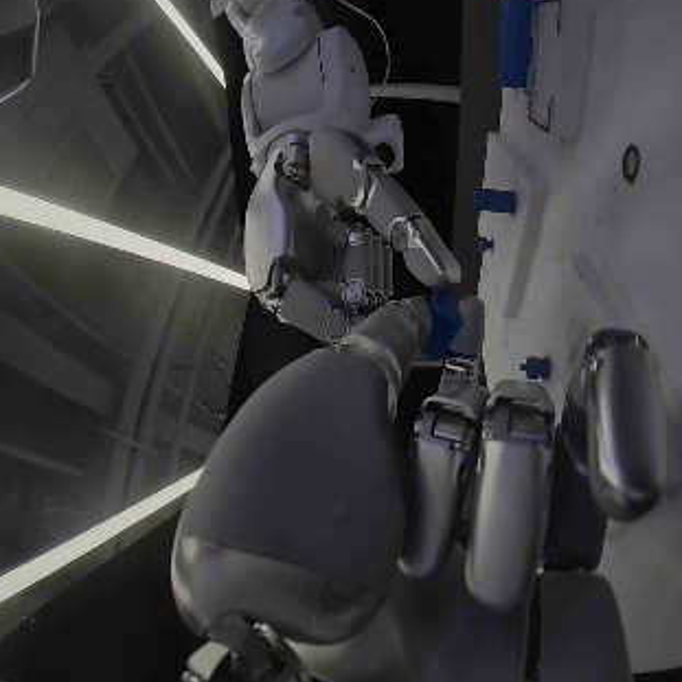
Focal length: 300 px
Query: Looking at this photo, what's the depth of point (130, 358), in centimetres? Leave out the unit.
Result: 204
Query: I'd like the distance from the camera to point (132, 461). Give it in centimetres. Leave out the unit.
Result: 195
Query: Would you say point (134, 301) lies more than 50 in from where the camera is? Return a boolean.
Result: true
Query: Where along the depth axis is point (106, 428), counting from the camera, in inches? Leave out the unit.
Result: 70
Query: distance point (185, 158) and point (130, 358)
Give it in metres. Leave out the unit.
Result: 1.42
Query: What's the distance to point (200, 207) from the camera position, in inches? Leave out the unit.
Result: 103
